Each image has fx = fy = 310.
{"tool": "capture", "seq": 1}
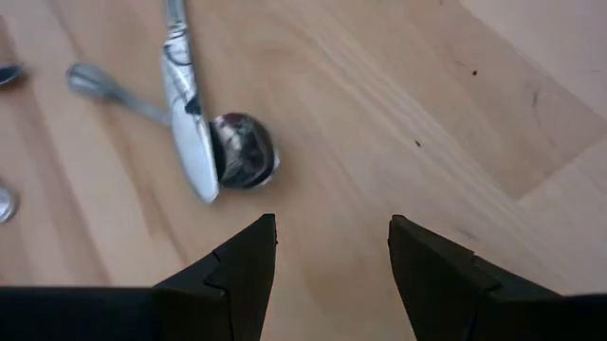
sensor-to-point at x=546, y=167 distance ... 125mm.
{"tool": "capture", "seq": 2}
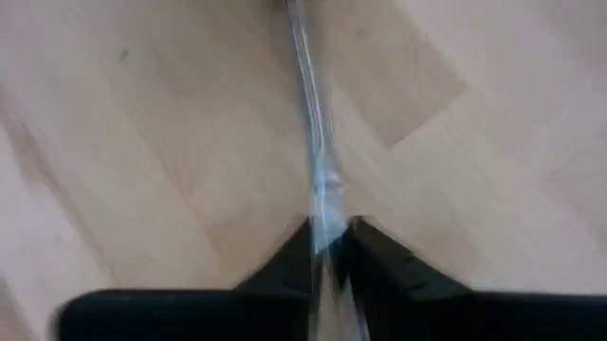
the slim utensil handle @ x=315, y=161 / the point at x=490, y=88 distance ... 90mm.
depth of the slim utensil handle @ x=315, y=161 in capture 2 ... 143mm.
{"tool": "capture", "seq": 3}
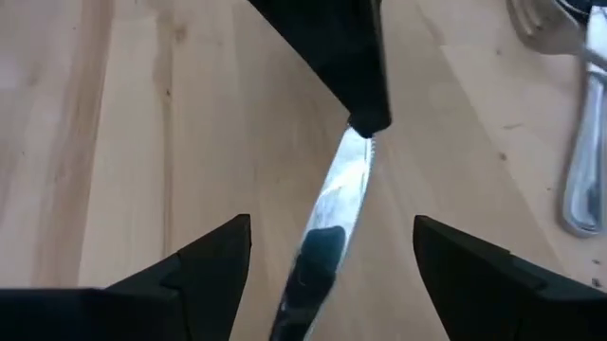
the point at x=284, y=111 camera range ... 196mm.
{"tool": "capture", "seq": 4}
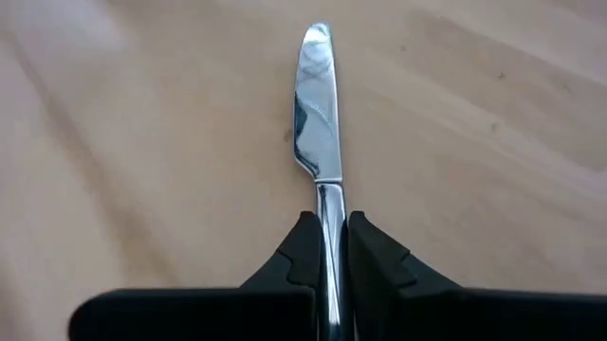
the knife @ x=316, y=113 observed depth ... 135mm.
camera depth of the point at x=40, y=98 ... 162mm.
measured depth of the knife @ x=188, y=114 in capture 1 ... 164mm.
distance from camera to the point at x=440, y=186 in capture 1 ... 135mm.
